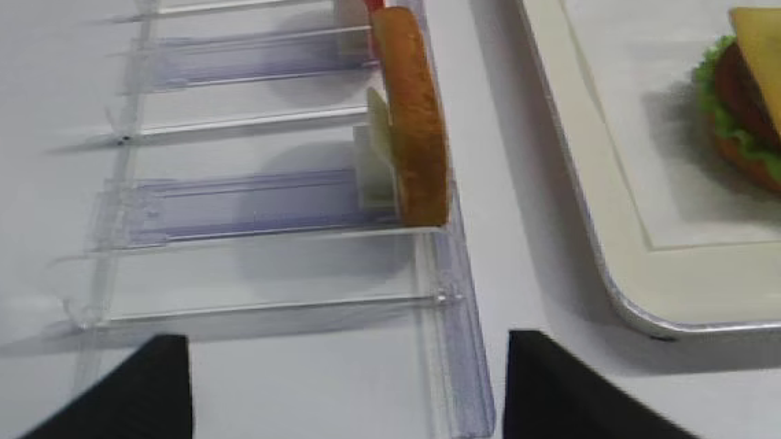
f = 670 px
| end effector approach distance the cheese | 23 centimetres |
| pre-approach gripper alignment for the cheese | right: 20 centimetres / up: 4 centimetres |
